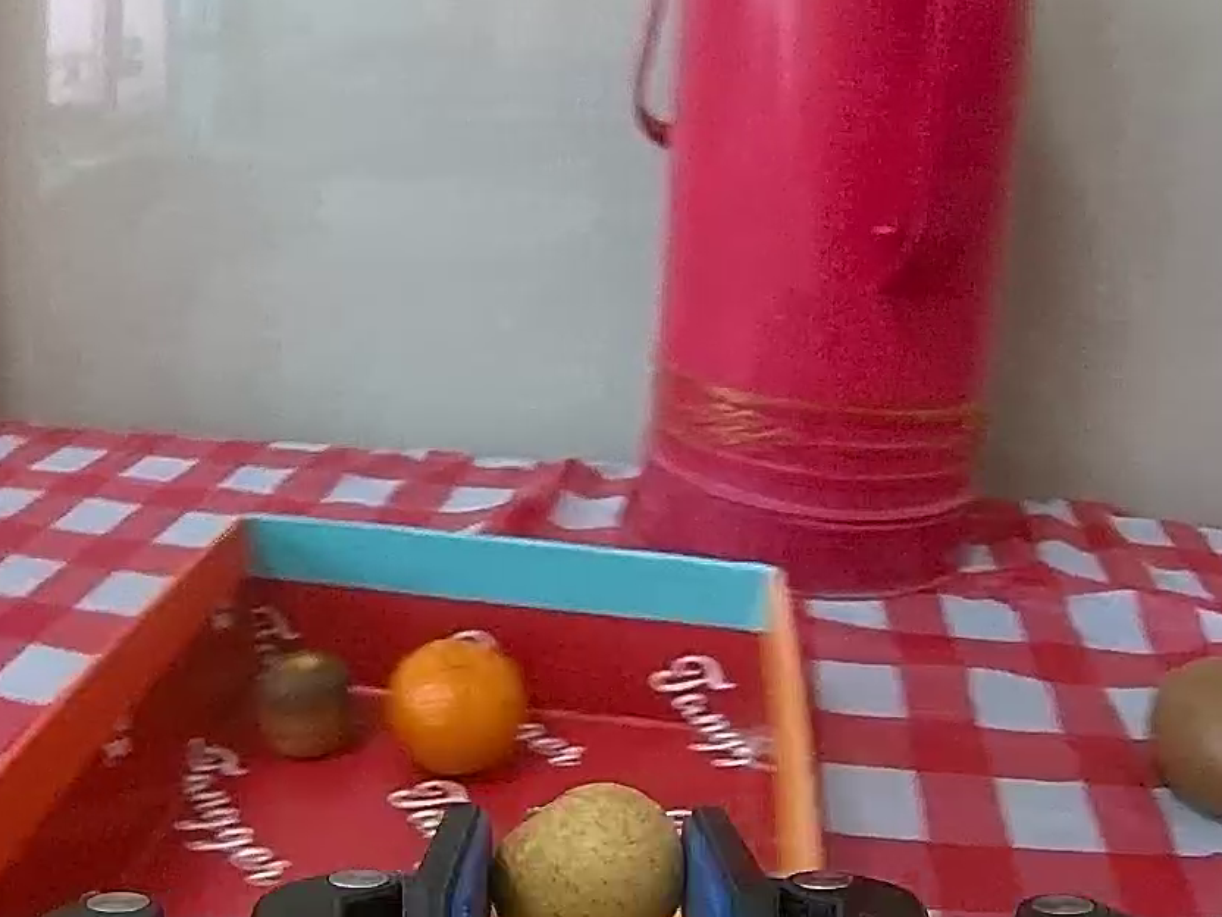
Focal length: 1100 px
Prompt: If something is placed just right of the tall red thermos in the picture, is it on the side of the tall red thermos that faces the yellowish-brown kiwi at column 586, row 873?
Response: No.

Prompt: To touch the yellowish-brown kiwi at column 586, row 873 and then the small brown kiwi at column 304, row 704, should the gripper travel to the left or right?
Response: Left.

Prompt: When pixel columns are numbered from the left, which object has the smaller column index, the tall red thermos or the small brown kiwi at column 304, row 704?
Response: The small brown kiwi.

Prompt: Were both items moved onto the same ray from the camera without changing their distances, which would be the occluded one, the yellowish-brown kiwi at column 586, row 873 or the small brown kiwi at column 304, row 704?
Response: The small brown kiwi.

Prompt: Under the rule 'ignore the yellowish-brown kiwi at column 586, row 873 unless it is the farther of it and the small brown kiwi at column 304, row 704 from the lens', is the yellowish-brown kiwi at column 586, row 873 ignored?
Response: Yes.

